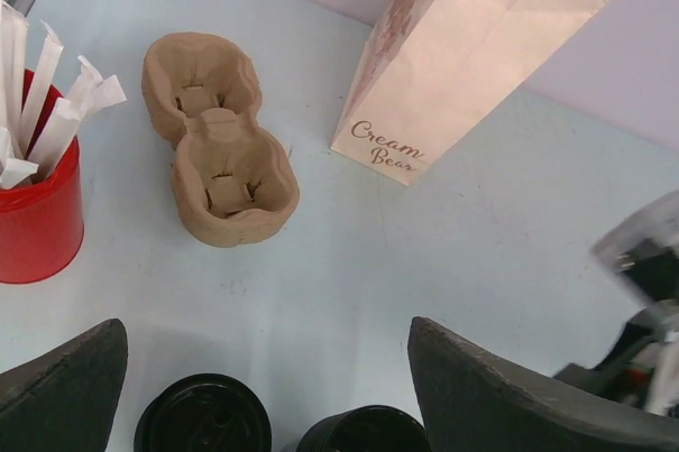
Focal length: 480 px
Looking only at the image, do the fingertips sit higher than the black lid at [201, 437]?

yes

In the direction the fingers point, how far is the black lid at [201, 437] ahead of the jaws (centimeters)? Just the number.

4.6

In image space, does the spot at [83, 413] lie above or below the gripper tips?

below

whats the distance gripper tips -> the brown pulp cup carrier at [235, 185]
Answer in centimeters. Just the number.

34.4

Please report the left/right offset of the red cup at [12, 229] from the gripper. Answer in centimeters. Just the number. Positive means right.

-17.4

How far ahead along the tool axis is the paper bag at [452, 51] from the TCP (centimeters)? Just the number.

34.8

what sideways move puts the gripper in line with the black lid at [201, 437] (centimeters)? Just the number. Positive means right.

-4.9

